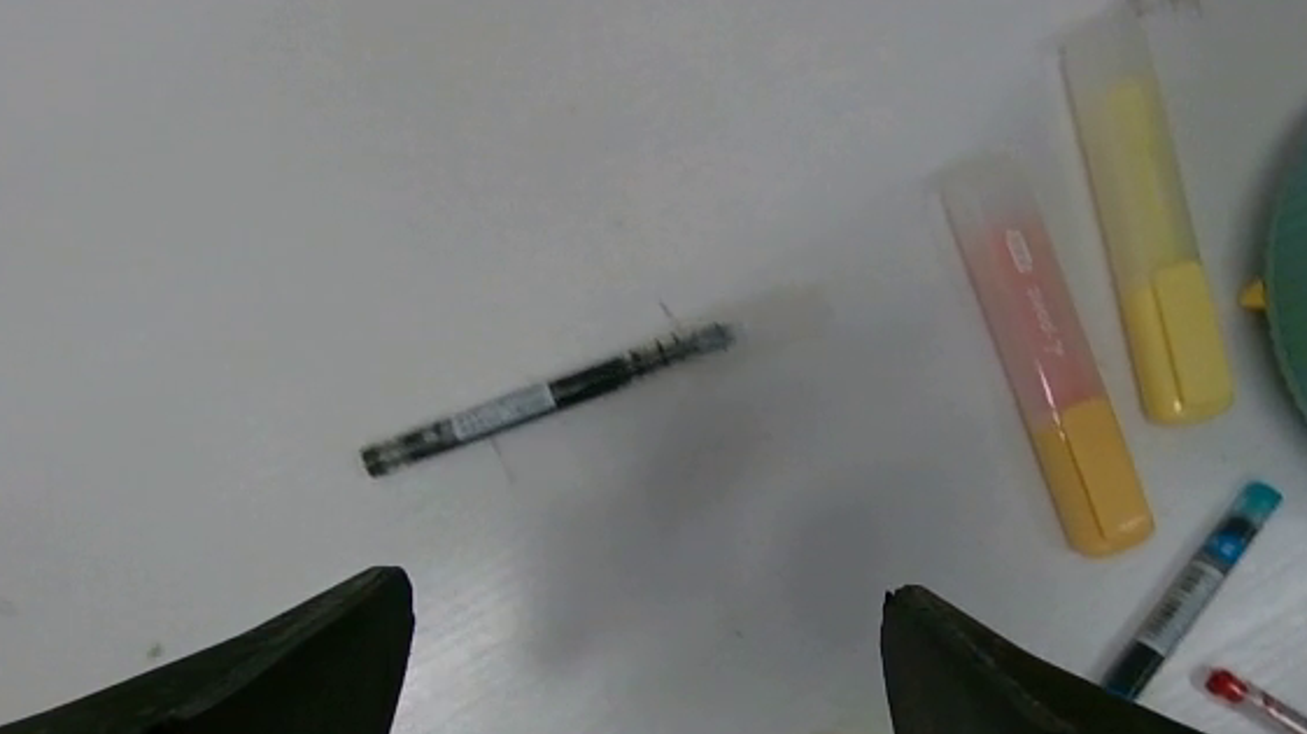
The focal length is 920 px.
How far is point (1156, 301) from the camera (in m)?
0.261
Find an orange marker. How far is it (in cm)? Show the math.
Pixel: (1049, 387)
Edge pixels: (974, 164), (1118, 550)
Apparent size = sqrt((1118 - 974)^2 + (550 - 164)^2) = 412 px
Physical size ≈ 12.1 cm
Depth = focal length * physical size / apparent size = 920 * 12.1 / 412 = 27.0 cm
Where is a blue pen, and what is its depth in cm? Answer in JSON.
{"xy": [1191, 586], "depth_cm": 26.7}
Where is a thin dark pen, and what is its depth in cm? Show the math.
Pixel: (550, 394)
Edge pixels: (364, 465), (731, 329)
Apparent size = sqrt((731 - 364)^2 + (465 - 329)^2) = 391 px
Physical size ≈ 11.4 cm
Depth = focal length * physical size / apparent size = 920 * 11.4 / 391 = 26.8 cm
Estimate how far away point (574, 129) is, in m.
0.271
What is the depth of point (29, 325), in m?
0.269
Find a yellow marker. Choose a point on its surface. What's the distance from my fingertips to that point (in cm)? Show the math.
Where the fingertips would meet: at (640, 600), depth ≈ 14.9 cm
Yellow marker: at (1152, 271), depth ≈ 26.2 cm
Ahead = object depth - fingertip depth = 26.2 - 14.9 = 11.3 cm
Right of the fingertips ≈ 14.3 cm
Down from the fingertips ≈ -8.2 cm
Total distance = sqrt(ahead^2 + right^2 + down^2) = sqrt(11.3^2 + 14.3^2 + (-8.2)^2) = 20.0 cm
